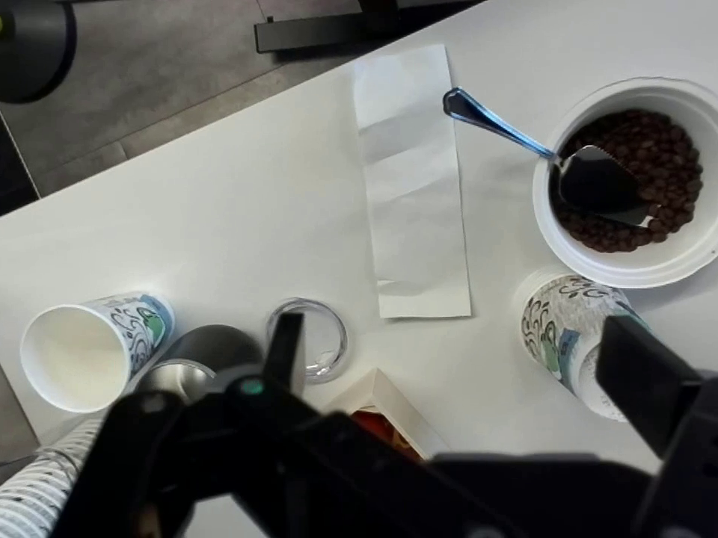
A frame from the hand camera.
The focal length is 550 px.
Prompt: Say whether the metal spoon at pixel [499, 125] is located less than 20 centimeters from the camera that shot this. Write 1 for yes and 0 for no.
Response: 0

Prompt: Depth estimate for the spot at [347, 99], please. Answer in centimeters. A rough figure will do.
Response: 47 centimeters, roughly.

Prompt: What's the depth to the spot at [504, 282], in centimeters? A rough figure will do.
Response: Depth: 48 centimeters.

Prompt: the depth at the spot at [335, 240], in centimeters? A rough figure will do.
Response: Around 49 centimeters.

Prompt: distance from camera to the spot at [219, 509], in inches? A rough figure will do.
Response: Depth: 22 inches.

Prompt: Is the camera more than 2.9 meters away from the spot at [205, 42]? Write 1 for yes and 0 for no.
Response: 0

